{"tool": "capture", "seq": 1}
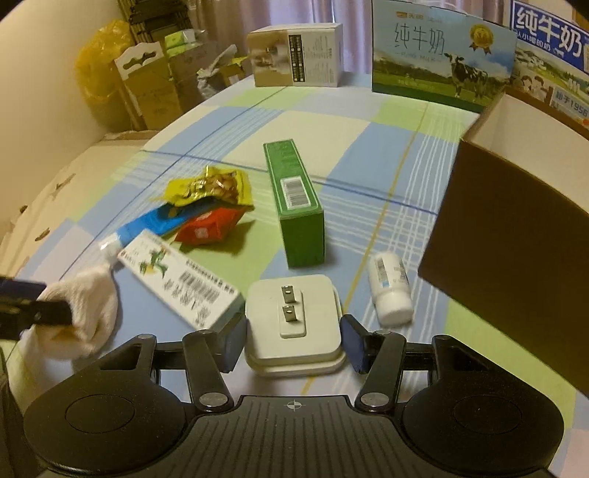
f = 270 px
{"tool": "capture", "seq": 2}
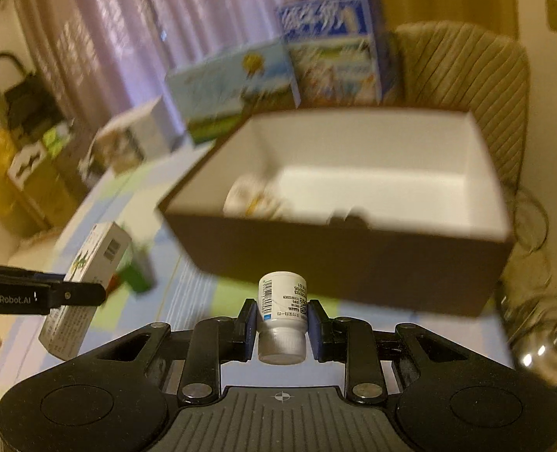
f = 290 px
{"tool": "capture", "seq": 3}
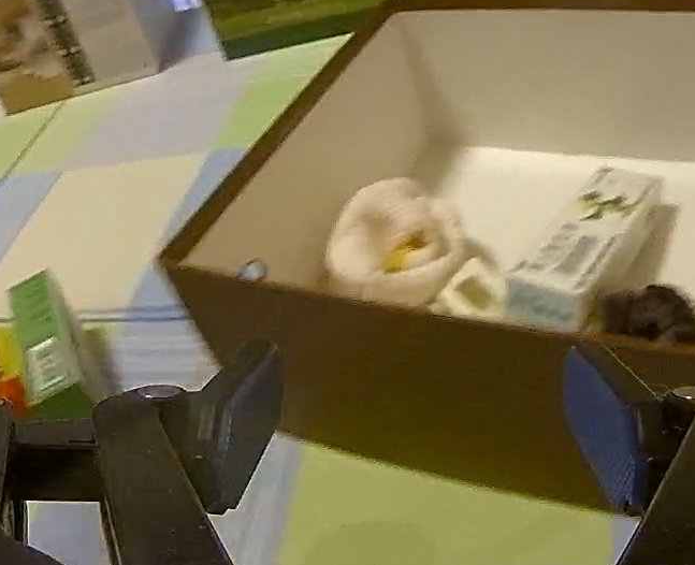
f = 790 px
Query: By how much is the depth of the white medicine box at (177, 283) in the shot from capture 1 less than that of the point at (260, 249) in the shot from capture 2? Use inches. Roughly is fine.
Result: 3 inches
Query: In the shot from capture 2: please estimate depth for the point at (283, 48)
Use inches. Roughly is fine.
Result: 21 inches
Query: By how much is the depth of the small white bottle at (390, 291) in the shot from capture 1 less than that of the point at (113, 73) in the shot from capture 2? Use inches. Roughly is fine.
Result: 48 inches
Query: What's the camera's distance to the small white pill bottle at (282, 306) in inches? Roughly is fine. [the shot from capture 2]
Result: 5 inches
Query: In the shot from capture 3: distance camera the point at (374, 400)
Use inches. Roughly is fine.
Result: 13 inches
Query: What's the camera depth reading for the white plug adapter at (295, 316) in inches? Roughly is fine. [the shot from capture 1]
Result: 5 inches
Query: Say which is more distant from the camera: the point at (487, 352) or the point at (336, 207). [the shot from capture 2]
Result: The point at (336, 207)
